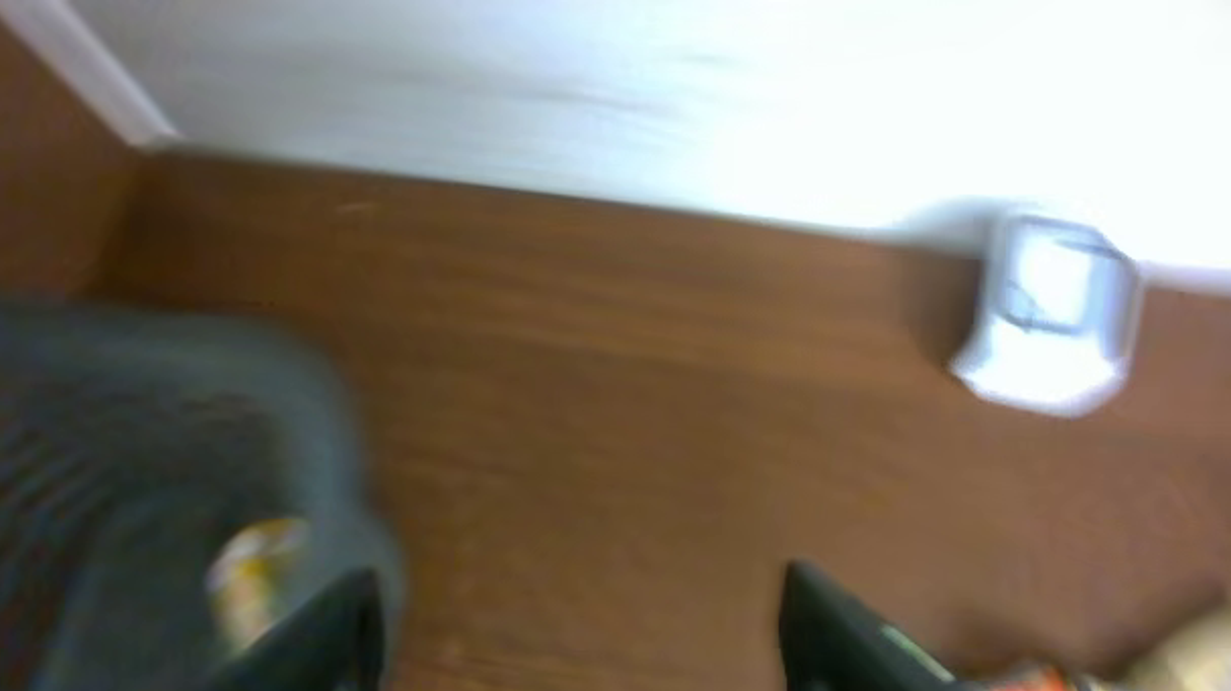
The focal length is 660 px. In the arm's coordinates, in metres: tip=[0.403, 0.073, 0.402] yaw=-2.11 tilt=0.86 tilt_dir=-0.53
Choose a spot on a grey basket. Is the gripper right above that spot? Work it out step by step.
Grey basket: pixel (140, 432)
Going straight down, the gripper lands at: (585, 638)
Gap right in the picture ≈ -0.268 m
Gap up in the picture ≈ 0.109 m
Picture right, in the arm's axes = (cos(yaw), sin(yaw)) = (cos(-2.11), sin(-2.11)) = (-0.513, -0.858)
Picture up, in the arm's axes = (-sin(yaw), cos(yaw)) = (0.858, -0.513)
Move = gap right · picture right + gap up · picture up = -0.268 · (-0.513, -0.858) + 0.109 · (0.858, -0.513) = (0.231, 0.174) m
New position = tip + move = (0.403, 0.073) + (0.231, 0.174) = (0.634, 0.247) m
Length of the move = √(0.231² + 0.174²) = 0.289 m
Lined up (within 0.02 m)? 0.289 ≥ 0.02, so no
